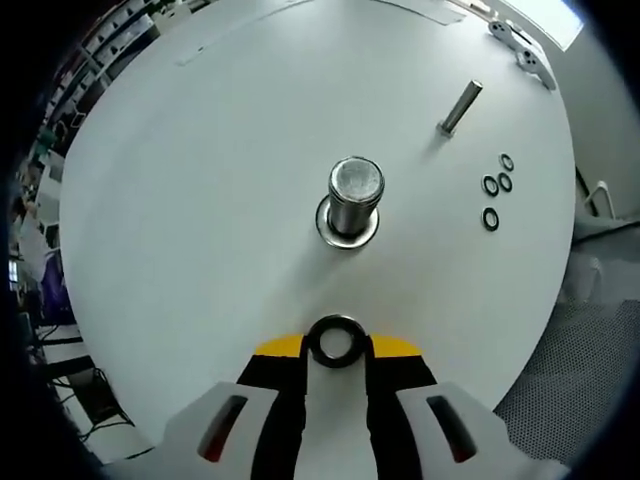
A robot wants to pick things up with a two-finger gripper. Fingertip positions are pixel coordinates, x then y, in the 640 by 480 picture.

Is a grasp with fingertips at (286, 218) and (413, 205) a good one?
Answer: Yes

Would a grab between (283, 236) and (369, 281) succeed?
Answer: No

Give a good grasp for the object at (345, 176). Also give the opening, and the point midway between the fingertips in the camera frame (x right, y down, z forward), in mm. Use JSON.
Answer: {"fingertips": [[314, 202], [387, 213]], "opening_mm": 35, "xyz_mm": [9, -17, 98]}

